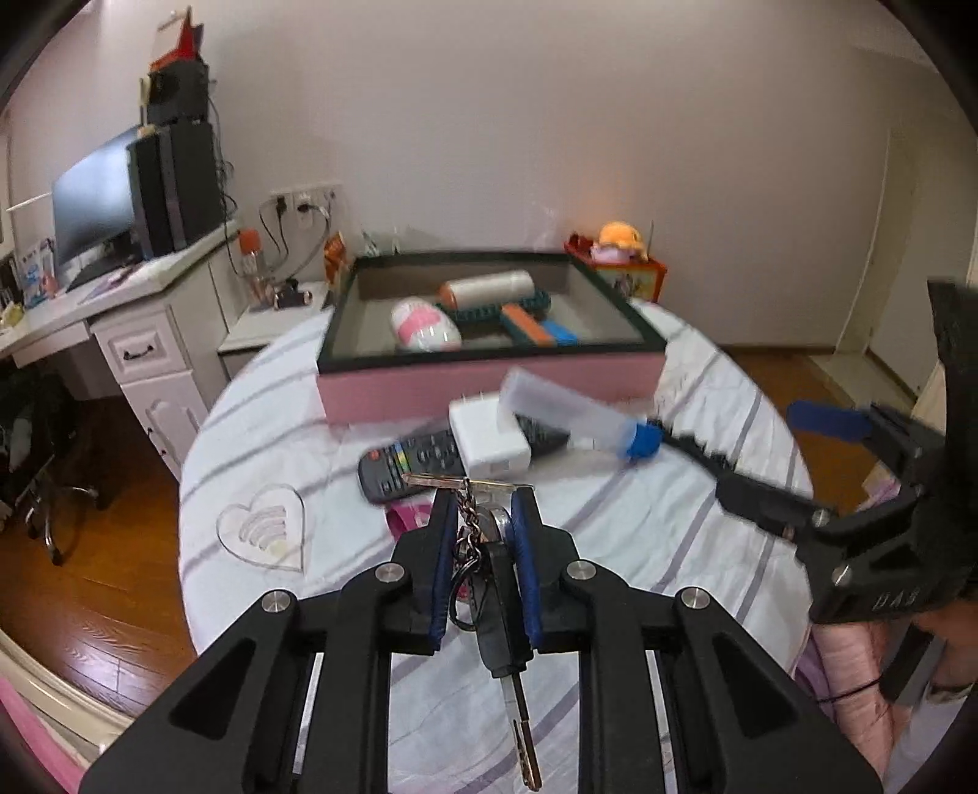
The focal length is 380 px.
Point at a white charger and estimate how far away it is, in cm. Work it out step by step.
Location: (494, 447)
Edges: (456, 445), (519, 427)
Size in pixels = sqrt((519 - 456)^2 + (445 - 427)^2) = 66 px
Physical size: about 4.0 cm
Distance = focal length * physical size / size in pixels = 380 * 4.0 / 66 = 23.0 cm
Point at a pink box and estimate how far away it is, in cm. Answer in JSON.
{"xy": [368, 382], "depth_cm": 25.7}
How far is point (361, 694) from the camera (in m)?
0.045
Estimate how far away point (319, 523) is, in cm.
20.3
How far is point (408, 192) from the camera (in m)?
1.046
